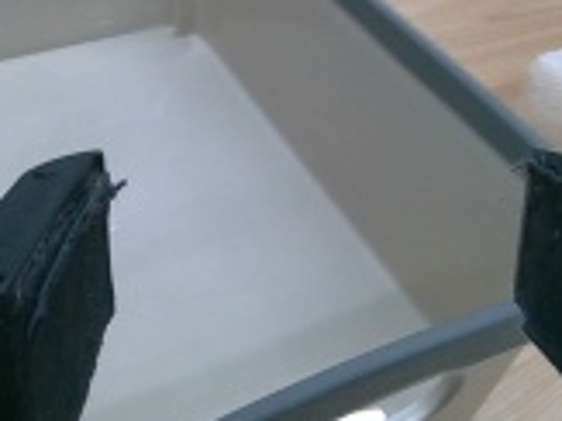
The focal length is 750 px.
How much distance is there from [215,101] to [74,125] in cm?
6.6

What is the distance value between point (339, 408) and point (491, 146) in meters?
0.10

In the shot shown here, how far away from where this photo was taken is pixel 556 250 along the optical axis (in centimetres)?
9.4

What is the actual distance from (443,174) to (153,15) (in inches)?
7.67

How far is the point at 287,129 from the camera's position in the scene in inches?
12.77

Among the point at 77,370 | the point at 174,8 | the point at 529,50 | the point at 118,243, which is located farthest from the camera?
the point at 529,50

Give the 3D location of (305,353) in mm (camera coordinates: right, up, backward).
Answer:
(8, -48, -258)

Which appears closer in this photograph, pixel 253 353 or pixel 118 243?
pixel 253 353

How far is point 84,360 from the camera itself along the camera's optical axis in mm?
89

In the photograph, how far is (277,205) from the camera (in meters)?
0.30

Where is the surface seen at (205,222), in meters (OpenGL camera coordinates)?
(-0.030, -0.004, -0.294)

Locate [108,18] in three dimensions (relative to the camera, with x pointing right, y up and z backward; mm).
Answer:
(-86, 95, -362)

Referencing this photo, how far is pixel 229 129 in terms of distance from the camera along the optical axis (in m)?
0.33

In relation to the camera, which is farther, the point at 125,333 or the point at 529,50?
the point at 529,50

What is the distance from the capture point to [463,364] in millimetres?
171

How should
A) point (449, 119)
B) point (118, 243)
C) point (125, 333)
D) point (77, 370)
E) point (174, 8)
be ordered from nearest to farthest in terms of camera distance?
point (77, 370), point (449, 119), point (125, 333), point (118, 243), point (174, 8)

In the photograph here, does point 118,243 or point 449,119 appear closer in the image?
point 449,119

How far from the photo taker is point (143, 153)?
31.6 cm

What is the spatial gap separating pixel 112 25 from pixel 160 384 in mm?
197

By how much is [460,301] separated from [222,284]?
0.273ft

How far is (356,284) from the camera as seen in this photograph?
28.0cm

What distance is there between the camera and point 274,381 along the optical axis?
0.25 m

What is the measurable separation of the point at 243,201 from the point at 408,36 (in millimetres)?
99
